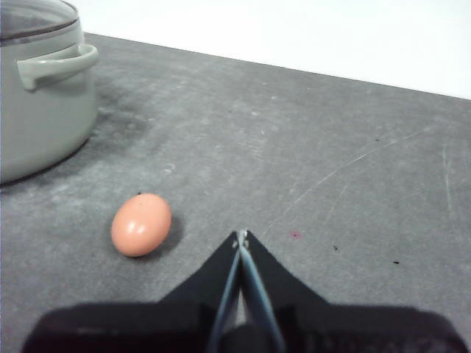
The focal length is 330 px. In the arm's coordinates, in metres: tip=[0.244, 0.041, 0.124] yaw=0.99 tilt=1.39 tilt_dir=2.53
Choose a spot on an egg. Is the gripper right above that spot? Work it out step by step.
Egg: pixel (142, 223)
Going straight down, the gripper lands: below the image
Error right in the image ≈ -0.062 m
Error up in the image ≈ 0.094 m
Image right, in the arm's axes = (cos(yaw), sin(yaw)) = (cos(0.99), sin(0.99)) = (0.549, 0.836)
Image up, in the arm's axes = (-sin(yaw), cos(yaw)) = (-0.836, 0.549)
Move = error right × image right + error up × image up = -0.062 × (0.549, 0.836) + 0.094 × (-0.836, 0.549) = (-0.113, 0.000) m
Target = tip + move = (0.244, 0.041) + (-0.113, 0.000) = (0.131, 0.041) m
Distance to move = √((-0.113)² + 0.000²) = 0.113 m
Lined up (within 0.02 m)? 0.113 ≥ 0.02, so no
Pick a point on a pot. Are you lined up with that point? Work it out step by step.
Pot: pixel (40, 95)
Going straight down, the gripper lands: below the image
Error right in the image ≈ -0.169 m
Error up in the image ≈ 0.180 m
Image right, in the arm's axes = (cos(yaw), sin(yaw)) = (cos(0.99), sin(0.99)) = (0.549, 0.836)
Image up, in the arm's axes = (-sin(yaw), cos(yaw)) = (-0.836, 0.549)
Move = error right × image right + error up × image up = -0.169 × (0.549, 0.836) + 0.180 × (-0.836, 0.549) = (-0.243, -0.042) m
Target = tip + move = (0.244, 0.041) + (-0.243, -0.042) = (0.001, -0.001) m
Distance to move = √((-0.243)² + (-0.042)²) = 0.247 m
Lined up (within 0.02 m)? 0.247 ≥ 0.02, so no
